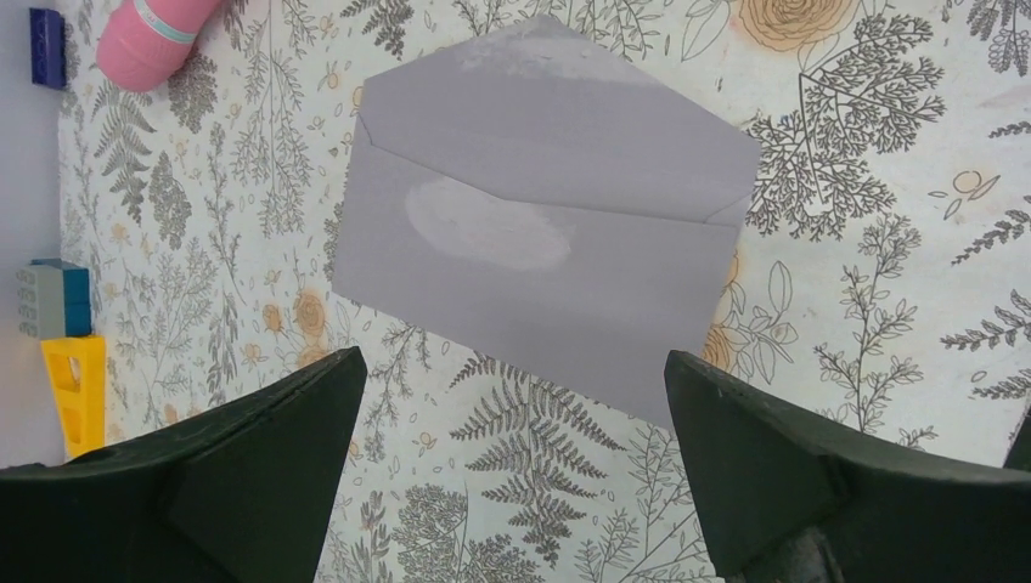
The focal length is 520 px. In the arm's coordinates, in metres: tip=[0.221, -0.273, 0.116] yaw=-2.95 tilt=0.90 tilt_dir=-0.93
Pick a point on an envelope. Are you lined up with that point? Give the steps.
Envelope: pixel (548, 194)
Spot straight below the gripper: (622, 320)
Gap right in the image ≈ -0.037 m
Gap up in the image ≈ 0.058 m
Image right, in the arm's axes = (cos(yaw), sin(yaw)) = (cos(-2.95), sin(-2.95)) = (-0.982, -0.190)
Image up, in the arm's axes = (-sin(yaw), cos(yaw)) = (0.190, -0.982)
Move = gap right × image right + gap up × image up = -0.037 × (-0.982, -0.190) + 0.058 × (0.190, -0.982) = (0.047, -0.050) m
Goal = tip + move = (0.221, -0.273) + (0.047, -0.050) = (0.268, -0.323) m
Length of the move = √(0.047² + (-0.050)²) = 0.069 m
Lined up (within 0.02 m)? 0.069 ≥ 0.02, so no
